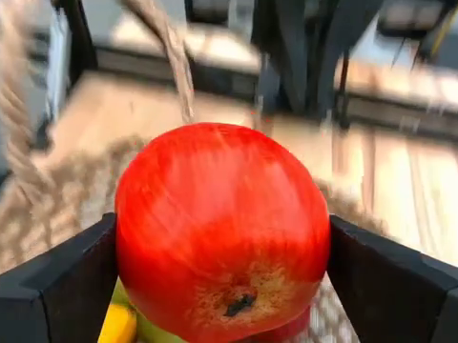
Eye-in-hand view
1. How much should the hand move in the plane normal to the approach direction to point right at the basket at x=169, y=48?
Left: 28 mm and up: 62 mm
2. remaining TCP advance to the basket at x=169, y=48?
110 mm
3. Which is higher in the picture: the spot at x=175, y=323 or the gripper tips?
The gripper tips
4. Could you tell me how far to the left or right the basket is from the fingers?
Left: 28 mm
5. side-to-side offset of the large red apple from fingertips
Left: 4 mm
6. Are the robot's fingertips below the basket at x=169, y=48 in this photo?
Yes
